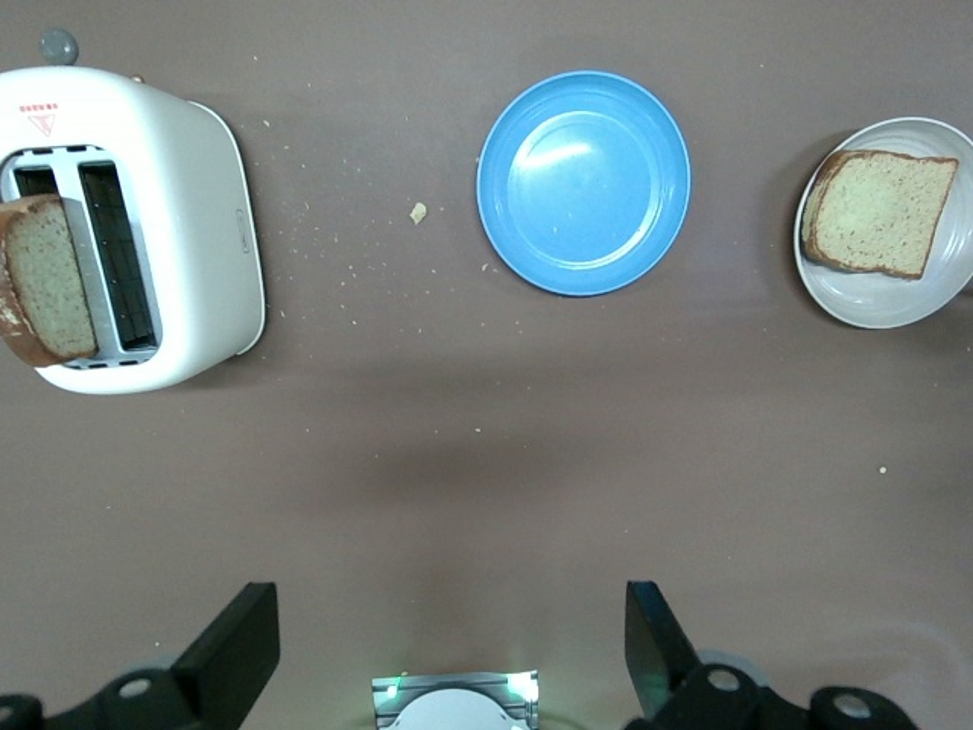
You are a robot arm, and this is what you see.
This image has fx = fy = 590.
(1) After a horizontal flip of this photo, the toaster would be on which side of the gripper: right or left?
Solution: right
(2) If someone crossed the toaster over to the gripper's opposite side, would it move left or right as seen by the camera?
Solution: right
